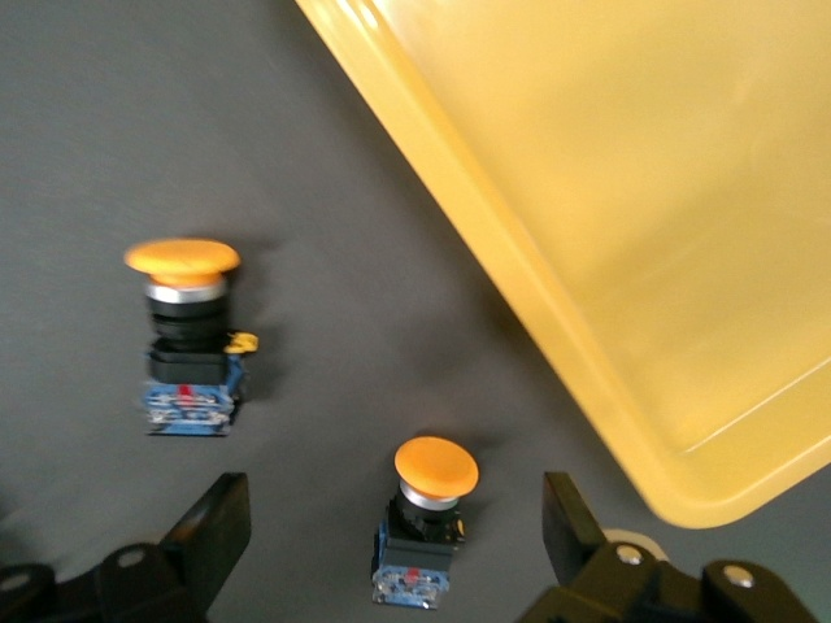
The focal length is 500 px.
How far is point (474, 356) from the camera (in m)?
0.238
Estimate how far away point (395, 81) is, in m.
0.170
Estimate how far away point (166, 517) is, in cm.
24.9
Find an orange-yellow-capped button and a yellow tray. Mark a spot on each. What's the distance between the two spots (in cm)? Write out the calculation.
Orange-yellow-capped button: at (431, 464), depth: about 22.8 cm
Yellow tray: at (625, 156), depth: about 21.3 cm
Offset across the image: about 15.8 cm
Depth offset = 22.8 - 21.3 = 1.5 cm
Total distance = sqrt(offset across the image^2 + depth offset^2) = sqrt(15.8^2 + 1.5^2) = 15.9 cm
